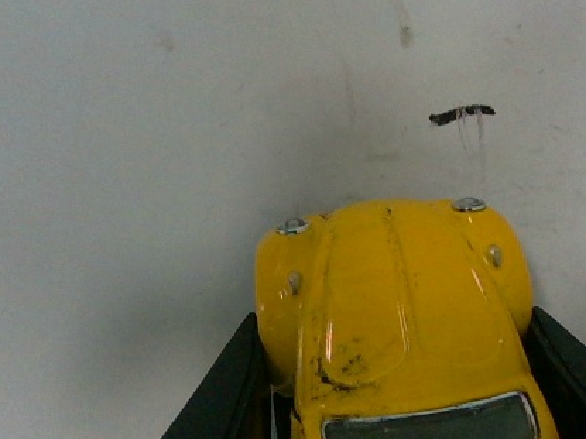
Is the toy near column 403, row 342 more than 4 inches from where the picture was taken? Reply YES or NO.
NO
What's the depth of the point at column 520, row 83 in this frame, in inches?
4.6 inches
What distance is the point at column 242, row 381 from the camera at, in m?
0.080 metres
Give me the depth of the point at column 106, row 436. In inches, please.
4.1 inches
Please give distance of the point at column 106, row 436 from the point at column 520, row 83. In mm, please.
108 millimetres
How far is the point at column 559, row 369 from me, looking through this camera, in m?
0.080 metres
